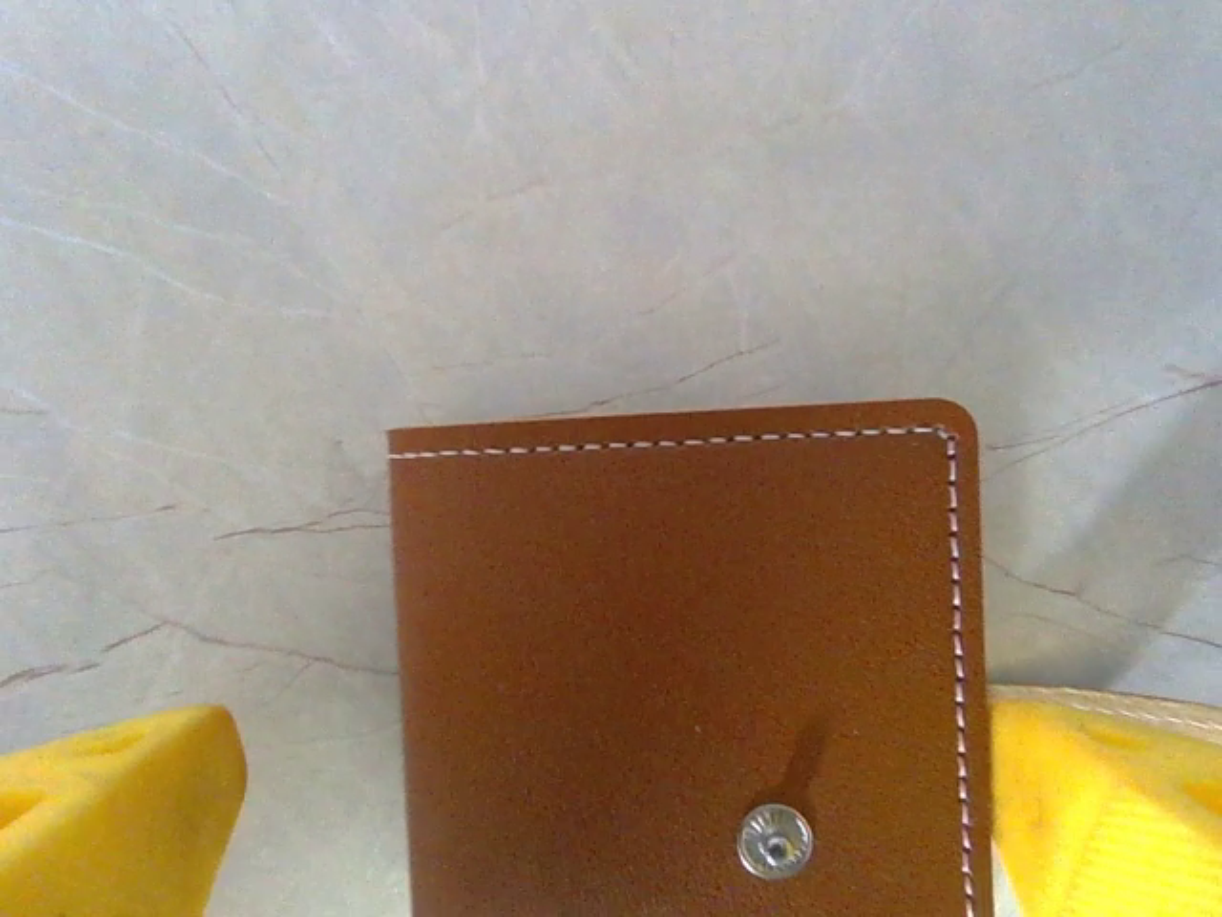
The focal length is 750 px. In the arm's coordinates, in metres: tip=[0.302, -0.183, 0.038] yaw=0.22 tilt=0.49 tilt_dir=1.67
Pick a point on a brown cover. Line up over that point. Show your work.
Brown cover: pixel (676, 621)
Spot straight below the gripper: (606, 744)
Error right in the picture ≈ 0.009 m
Error up in the picture ≈ 0.015 m
Picture right, in the arm's axes = (cos(yaw), sin(yaw)) = (cos(0.22), sin(0.22)) = (0.976, 0.218)
Picture up, in the arm's axes = (-sin(yaw), cos(yaw)) = (-0.218, 0.976)
Move = error right × picture right + error up × picture up = 0.009 × (0.976, 0.218) + 0.015 × (-0.218, 0.976) = (0.006, 0.017) m
Target = tip + move = (0.302, -0.183) + (0.006, 0.017) = (0.308, -0.166) m
Length of the move = √(0.006² + 0.017²) = 0.018 m
Lined up before moving (within 0.02 m)? 0.018 < 0.02, so yes
